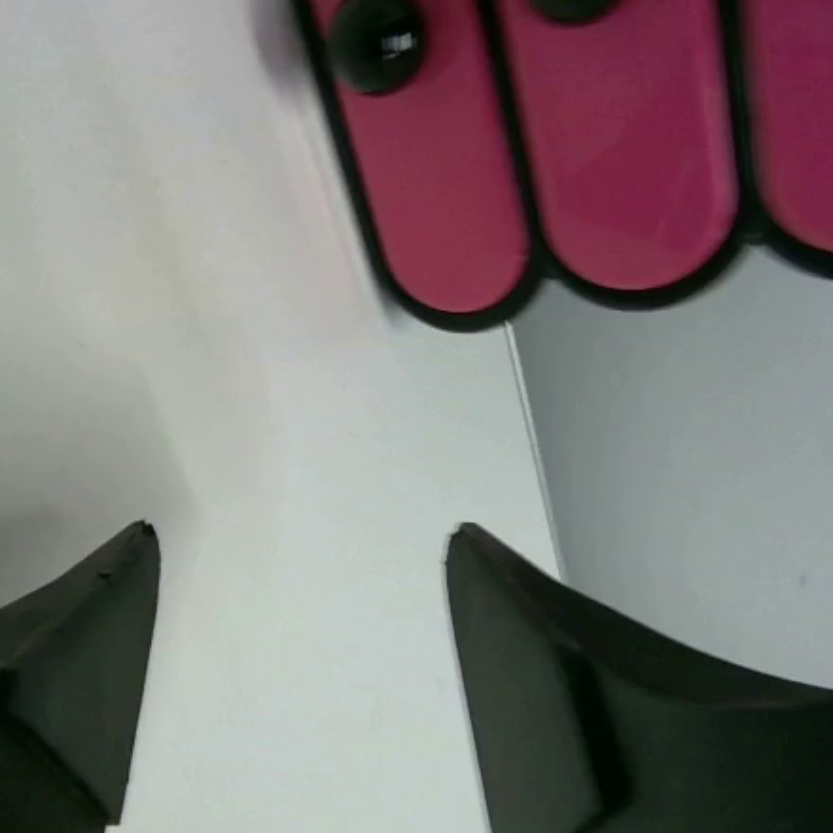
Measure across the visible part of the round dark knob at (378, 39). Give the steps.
Real span ≈ 2.8 cm
Edges: (328, 39), (425, 39)
Span in the image = 425 - 328 = 97 px
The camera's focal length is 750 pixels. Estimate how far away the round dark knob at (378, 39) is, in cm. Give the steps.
Distance from the camera = focal length · real span / span in the image = 750 · 2.8 / 97 = 21.6 cm
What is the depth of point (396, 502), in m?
0.28
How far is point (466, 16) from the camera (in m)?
0.20
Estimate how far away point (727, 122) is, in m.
0.18
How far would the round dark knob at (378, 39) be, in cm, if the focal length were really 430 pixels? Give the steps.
Distance from the camera = focal length · real span / span in the image = 430 · 2.8 / 97 = 12.4 cm
